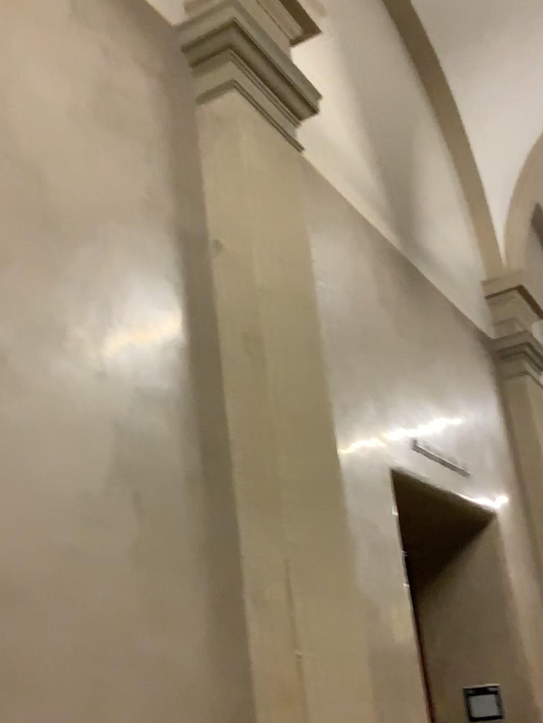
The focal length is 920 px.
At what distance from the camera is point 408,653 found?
154 inches

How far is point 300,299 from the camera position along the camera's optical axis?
356cm

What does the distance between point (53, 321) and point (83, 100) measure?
86 cm

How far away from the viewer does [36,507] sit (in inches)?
89.5

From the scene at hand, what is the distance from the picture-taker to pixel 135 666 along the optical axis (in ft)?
8.07

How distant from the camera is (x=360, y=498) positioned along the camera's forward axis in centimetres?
426

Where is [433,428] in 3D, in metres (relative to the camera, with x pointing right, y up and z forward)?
(0.84, -0.35, 4.73)

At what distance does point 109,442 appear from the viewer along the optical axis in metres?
2.62

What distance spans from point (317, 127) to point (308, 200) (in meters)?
0.48

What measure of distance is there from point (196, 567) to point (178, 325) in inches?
32.8

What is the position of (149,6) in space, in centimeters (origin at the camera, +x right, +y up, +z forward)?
(-47, 137, 359)

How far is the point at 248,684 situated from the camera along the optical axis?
286 centimetres

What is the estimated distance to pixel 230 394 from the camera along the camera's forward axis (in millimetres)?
3163

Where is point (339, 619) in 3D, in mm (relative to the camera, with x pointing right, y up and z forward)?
(222, -846, 2984)

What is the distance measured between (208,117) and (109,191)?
2.83 feet

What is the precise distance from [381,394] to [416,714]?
5.44 feet

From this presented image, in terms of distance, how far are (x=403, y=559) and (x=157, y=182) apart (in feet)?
7.12

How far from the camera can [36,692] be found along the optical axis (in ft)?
6.89
